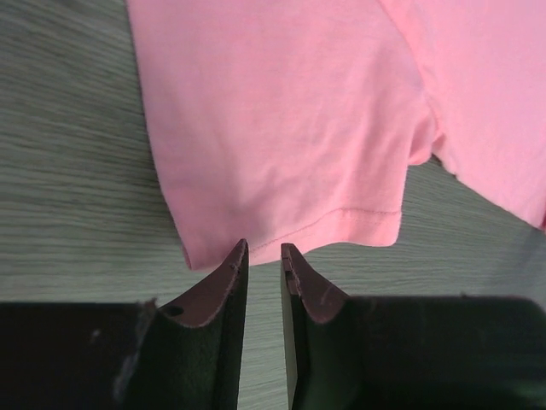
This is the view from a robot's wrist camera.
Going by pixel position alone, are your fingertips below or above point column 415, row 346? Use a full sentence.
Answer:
The fingertips appear above point column 415, row 346 in the camera image.
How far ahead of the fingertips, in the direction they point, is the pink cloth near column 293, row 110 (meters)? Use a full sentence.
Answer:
The forward offset of the pink cloth near column 293, row 110 from the gripper's fingertips along the gripper's axis is 0.052 meters.
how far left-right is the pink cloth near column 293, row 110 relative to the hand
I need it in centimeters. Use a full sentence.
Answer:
Centering the tool tip on the pink cloth near column 293, row 110 calls for a sideways translation of 1.3 centimeters to the right.
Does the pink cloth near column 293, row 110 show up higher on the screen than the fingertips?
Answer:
Yes.
